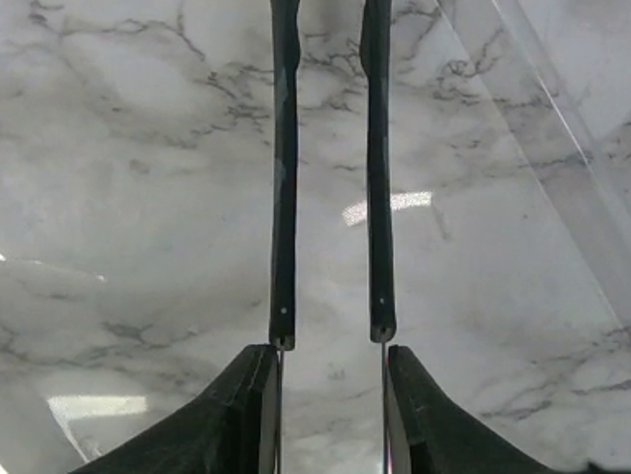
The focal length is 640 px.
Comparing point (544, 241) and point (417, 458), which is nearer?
point (417, 458)

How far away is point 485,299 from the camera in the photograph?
0.826ft

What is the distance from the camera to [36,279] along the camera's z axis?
23.9cm

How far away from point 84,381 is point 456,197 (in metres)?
0.157

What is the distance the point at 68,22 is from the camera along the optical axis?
0.233 meters

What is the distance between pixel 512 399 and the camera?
0.839 feet

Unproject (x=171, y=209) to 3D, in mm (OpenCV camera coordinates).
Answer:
(-52, -10, 240)

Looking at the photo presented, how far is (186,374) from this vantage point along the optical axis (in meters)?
0.245

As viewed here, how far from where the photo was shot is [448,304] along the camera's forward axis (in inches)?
9.87

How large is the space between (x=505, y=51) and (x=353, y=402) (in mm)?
148

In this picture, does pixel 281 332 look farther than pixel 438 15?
No

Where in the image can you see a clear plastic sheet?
(74, 207)

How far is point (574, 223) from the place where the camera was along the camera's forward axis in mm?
252

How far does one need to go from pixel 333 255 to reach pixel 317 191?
0.025m

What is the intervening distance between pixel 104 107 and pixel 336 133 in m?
0.084

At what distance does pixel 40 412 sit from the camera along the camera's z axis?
24.2cm

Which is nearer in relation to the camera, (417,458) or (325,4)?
(417,458)

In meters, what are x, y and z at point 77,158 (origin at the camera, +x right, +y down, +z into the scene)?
(-0.084, -0.028, 0.237)
